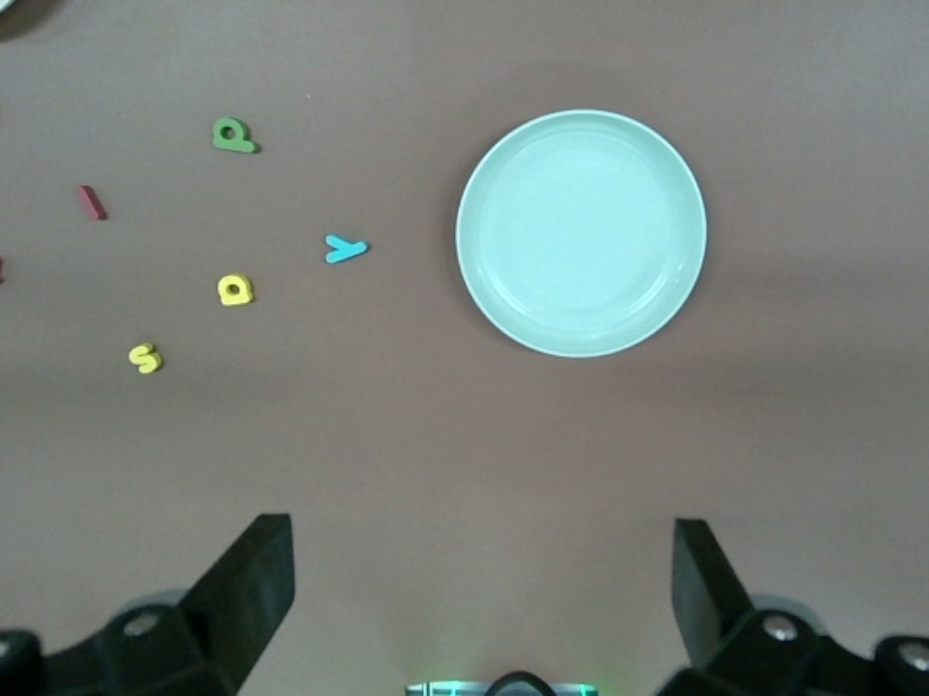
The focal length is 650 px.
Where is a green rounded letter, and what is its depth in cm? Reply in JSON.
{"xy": [235, 136], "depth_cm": 51.4}
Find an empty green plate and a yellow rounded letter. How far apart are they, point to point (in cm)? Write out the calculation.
Empty green plate: pixel (579, 233), depth ≈ 53.4 cm
Yellow rounded letter: pixel (235, 290), depth ≈ 54.9 cm
Offset in the image plane ≈ 29.6 cm
Depth offset = 54.9 - 53.4 = 1.5 cm
Total distance = sqrt(offset in the image plane^2 + depth offset^2) = sqrt(29.6^2 + 1.5^2) = 29.6 cm
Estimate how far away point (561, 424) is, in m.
0.58
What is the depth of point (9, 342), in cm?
55.9
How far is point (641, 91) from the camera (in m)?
0.51
